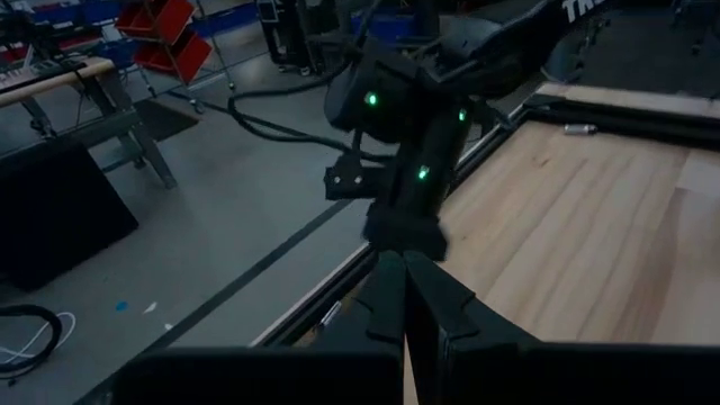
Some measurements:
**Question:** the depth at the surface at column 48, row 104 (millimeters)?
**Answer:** approximately 3455 mm

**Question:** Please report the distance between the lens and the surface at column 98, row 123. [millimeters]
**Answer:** approximately 2015 mm

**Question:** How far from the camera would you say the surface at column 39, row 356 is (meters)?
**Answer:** approximately 1.453 m

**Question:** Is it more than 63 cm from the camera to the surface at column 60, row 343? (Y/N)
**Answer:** Y

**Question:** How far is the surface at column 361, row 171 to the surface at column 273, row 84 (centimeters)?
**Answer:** approximately 376.5 cm

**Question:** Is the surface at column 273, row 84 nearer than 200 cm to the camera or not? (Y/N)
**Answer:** N

